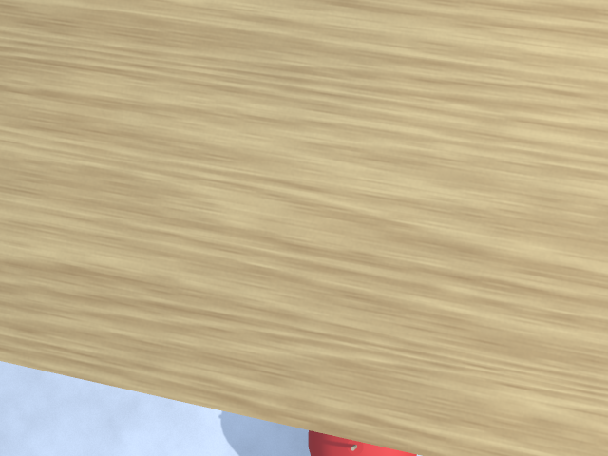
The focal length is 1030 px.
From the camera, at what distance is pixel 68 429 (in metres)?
0.72

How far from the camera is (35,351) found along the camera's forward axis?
236mm

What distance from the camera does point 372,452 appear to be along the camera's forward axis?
616 millimetres

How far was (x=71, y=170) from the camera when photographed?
0.781 feet

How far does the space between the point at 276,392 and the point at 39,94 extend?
89 mm

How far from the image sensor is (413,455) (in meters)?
0.63

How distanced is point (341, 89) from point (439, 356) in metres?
0.06

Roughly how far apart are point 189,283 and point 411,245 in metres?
0.05

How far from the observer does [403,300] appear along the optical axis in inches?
8.66

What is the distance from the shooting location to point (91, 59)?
239 mm

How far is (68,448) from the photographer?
2.371 ft

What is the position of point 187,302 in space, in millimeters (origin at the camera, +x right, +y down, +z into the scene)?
(-26, 17, 230)

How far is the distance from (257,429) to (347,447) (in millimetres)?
96

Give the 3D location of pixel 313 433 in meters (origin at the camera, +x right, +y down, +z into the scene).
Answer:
(0.006, 0.128, 0.637)

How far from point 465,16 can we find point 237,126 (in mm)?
55

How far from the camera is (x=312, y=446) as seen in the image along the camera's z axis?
0.64 meters

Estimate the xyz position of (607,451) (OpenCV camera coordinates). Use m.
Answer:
(0.062, 0.046, 0.209)

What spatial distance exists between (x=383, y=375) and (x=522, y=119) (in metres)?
0.06
